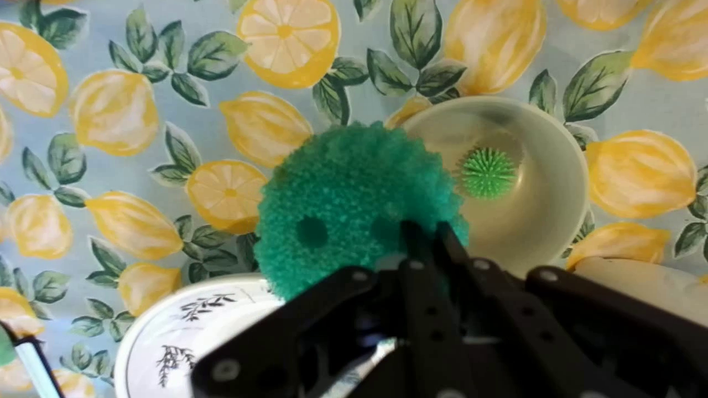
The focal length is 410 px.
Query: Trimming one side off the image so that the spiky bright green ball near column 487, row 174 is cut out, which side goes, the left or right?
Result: right
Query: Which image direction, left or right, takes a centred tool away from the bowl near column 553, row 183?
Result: left
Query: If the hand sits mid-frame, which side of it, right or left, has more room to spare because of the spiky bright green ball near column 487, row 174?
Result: left
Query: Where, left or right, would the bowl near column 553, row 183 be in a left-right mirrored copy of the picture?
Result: left
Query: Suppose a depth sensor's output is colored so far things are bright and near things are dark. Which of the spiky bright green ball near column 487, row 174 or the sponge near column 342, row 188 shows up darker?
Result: the sponge
